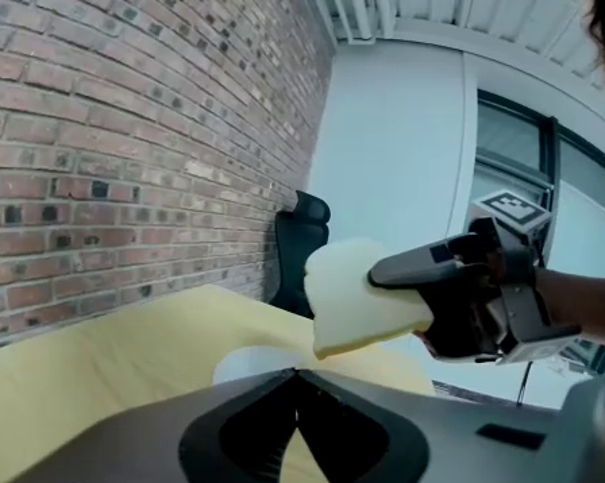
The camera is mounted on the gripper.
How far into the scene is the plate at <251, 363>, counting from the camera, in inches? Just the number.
11.0

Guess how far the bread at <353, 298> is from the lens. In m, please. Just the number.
0.181

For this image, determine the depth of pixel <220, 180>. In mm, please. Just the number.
783

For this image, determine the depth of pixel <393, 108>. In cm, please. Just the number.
139.6

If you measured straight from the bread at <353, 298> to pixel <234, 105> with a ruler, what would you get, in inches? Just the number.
34.8

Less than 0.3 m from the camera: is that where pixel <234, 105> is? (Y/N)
N

